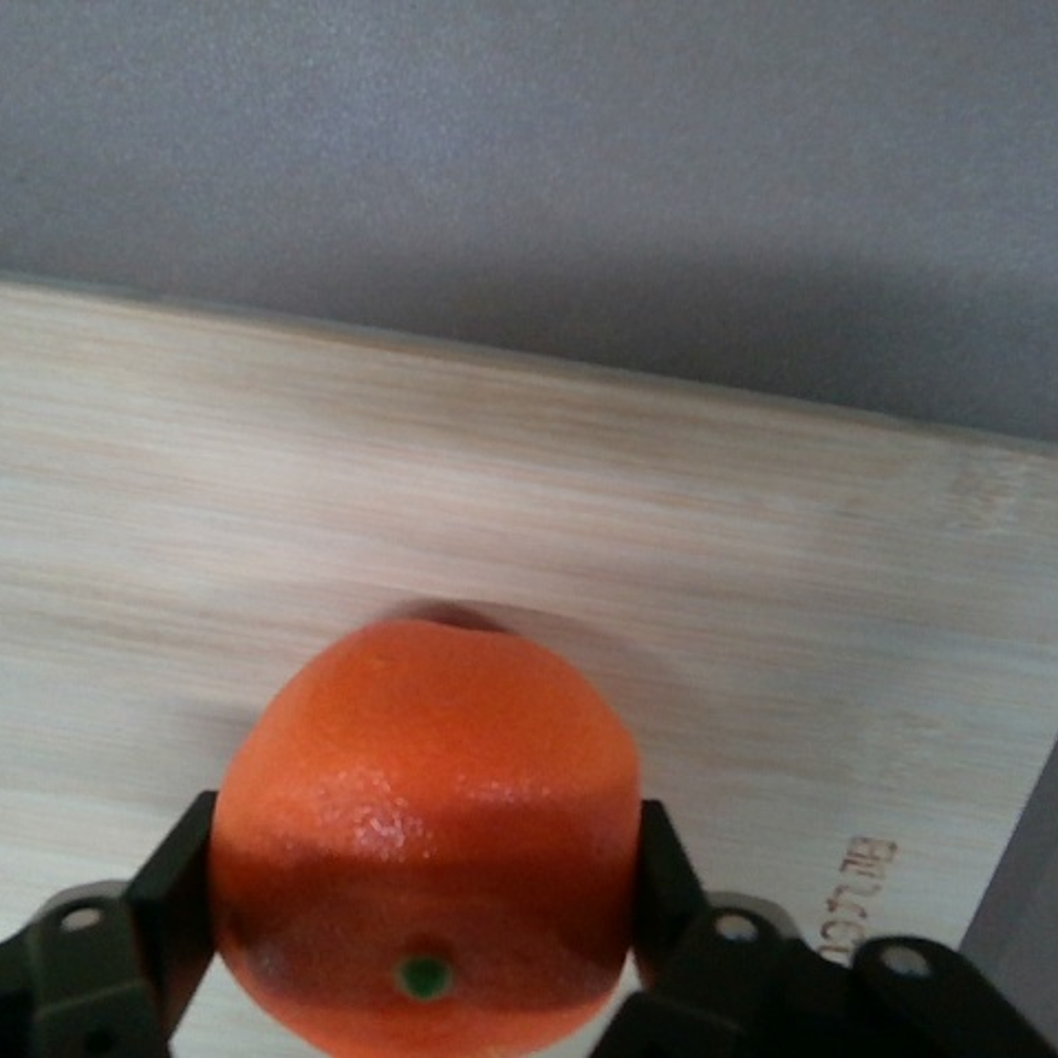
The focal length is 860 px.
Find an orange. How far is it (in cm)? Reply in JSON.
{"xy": [426, 816], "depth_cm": 12.1}
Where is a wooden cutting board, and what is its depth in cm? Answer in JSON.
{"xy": [78, 519], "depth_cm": 16.2}
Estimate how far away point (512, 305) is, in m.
0.157
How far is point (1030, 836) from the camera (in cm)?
19.1
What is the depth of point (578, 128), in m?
0.146
